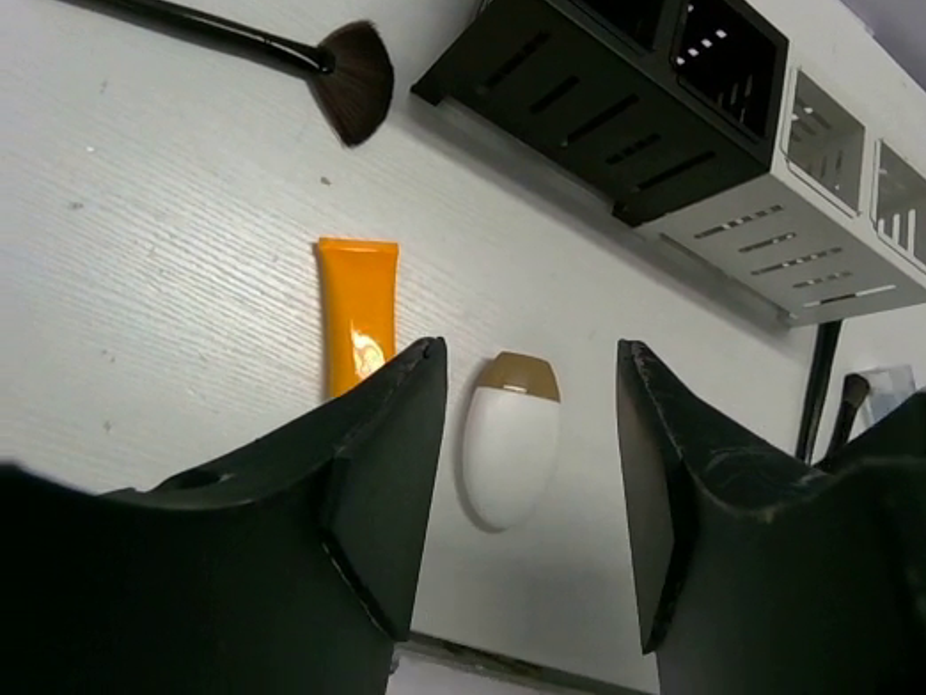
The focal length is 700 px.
By how much, and which way, is the tube off to the side of the gripper? I need it in centimeters. Leave out the unit. Positive means right.
Answer: -10
how far is the egg in front of gripper along the direction its pointing
I need it in centimeters. Leave out the unit.
Answer: 10
can u tell if the egg is left or right of gripper
Answer: left
